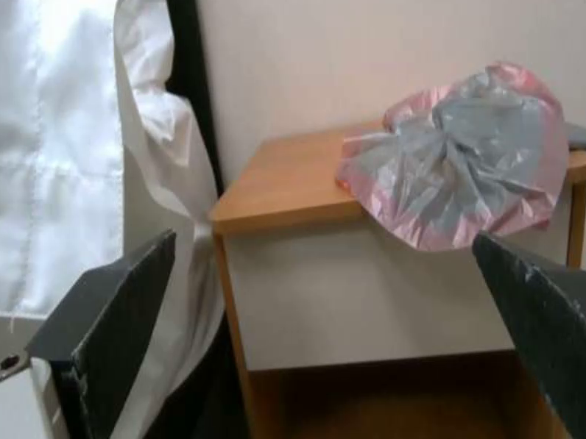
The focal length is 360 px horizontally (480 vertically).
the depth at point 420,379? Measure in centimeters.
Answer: 68.0 centimeters
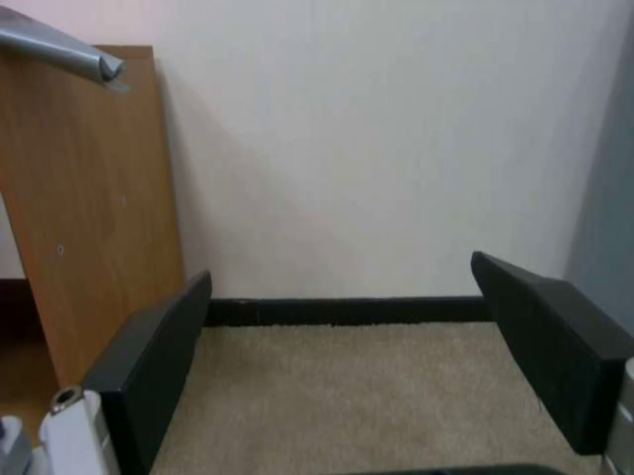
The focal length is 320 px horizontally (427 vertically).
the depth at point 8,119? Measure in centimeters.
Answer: 28.3 centimeters
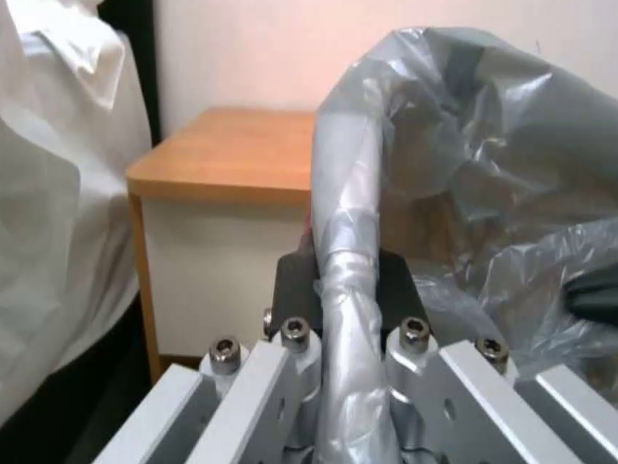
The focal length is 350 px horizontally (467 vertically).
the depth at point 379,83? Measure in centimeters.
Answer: 10.4 centimeters
